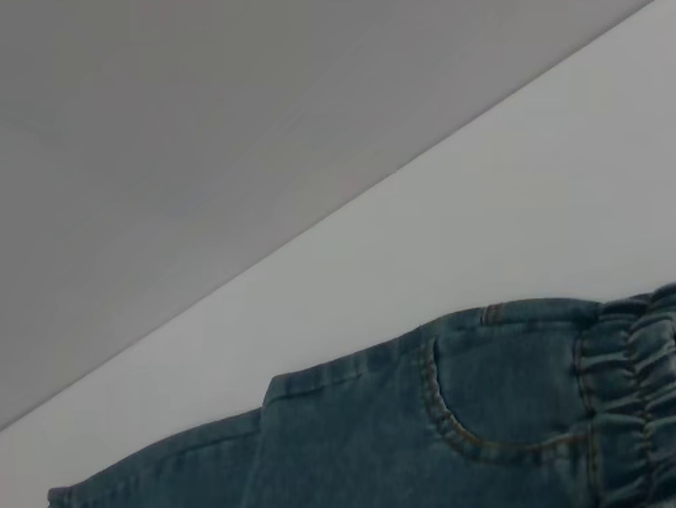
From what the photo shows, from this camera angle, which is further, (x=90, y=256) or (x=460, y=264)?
(x=90, y=256)

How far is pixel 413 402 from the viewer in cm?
39.5

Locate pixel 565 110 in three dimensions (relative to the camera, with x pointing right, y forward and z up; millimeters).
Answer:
(120, 433, 76)

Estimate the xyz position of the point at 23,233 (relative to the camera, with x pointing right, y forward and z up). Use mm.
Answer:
(-206, 531, 14)

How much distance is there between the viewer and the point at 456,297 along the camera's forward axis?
0.42 meters

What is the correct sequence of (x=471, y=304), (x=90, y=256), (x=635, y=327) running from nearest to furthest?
(x=635, y=327) → (x=471, y=304) → (x=90, y=256)

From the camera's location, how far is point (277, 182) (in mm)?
512

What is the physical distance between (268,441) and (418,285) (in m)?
0.12

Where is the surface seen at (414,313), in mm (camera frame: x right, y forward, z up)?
(41, 441, -32)

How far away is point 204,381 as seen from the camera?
0.56 metres

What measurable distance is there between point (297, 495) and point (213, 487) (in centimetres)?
7.8

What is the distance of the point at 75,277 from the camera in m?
0.58

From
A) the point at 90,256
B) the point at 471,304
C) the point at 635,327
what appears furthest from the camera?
the point at 90,256

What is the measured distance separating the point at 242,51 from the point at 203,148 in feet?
0.26

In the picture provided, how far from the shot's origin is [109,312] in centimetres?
62.1

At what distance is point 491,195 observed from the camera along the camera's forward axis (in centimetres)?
44.3

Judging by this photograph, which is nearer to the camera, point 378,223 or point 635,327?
point 635,327

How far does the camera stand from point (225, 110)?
455 mm

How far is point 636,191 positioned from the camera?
0.38 meters

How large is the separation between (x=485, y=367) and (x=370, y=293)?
4.66 inches

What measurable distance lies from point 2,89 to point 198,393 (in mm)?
239

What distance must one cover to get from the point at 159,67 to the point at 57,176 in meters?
0.11

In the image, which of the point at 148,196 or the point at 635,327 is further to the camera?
the point at 148,196
